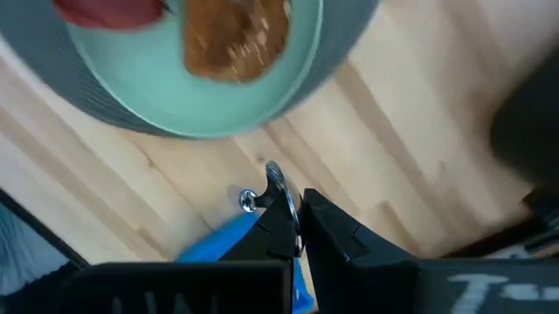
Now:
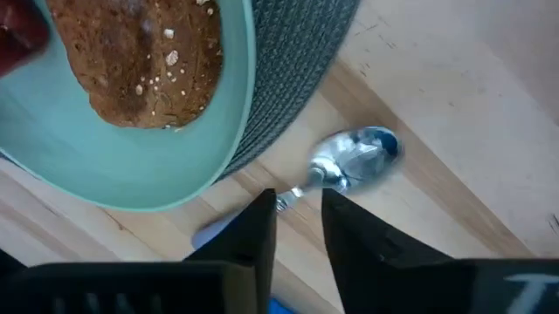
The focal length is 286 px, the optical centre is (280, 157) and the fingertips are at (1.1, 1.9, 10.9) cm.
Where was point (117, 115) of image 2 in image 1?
[204, 67]
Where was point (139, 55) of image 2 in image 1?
[238, 31]
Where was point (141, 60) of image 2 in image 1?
[239, 34]
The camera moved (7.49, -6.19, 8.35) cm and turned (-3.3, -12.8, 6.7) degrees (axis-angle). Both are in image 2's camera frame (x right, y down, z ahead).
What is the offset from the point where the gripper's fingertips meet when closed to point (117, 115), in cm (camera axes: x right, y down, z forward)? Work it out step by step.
In image 1: (204, 67)
Lens distortion: small
Without the rotation = (204, 67) rotated by (3.3, 12.8, -6.7) degrees = (258, 58)
Disparity in x = 258 - 117 = 141 px
Pixels from centre = 258 - 280 = -22 px
Depth = (focal length * move right - pixels from centre * move ahead) / disparity = (286 * 7.49 - (-22) * 8.35) / 141 = (2142.14 - (-183.7)) / 141 = 2325.84 / 141 = 16.5 cm
Right of the camera = (x - centre x) * depth / focal length = (117 - 280) * 16.5 / 286 = -9.4 cm
Down from the camera = (y - centre y) * depth / focal length = (115 - 157) * 16.5 / 286 = -2.4 cm
Offset = (right, down, depth) - fingertips = (-9.4, -2.4, 16.5) - (1.1, 1.9, 10.9) = (-10.5, -4.3, 5.6) cm
Between the fingers? no
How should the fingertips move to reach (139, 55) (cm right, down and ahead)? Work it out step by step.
In image 1: (238, 31)
Lens distortion: small
Without the rotation = (238, 31) rotated by (3.3, 12.8, -6.7) degrees = (286, 15)
Disparity in x = 286 - 139 = 147 px
Pixels from centre = 286 - 280 = 6 px
Depth = (focal length * move right - pixels from centre * move ahead) / disparity = (286 * 7.49 - 6 * 8.35) / 147 = (2142.14 - 50.1) / 147 = 2092.04 / 147 = 14.2 cm
Right of the camera ≈ -7.1 cm
Down from the camera ≈ -5.2 cm
Offset = (right, down, depth) - fingertips = (-7.1, -5.2, 14.2) - (1.1, 1.9, 10.9) = (-8.2, -7.1, 3.3) cm
Between the fingers? no
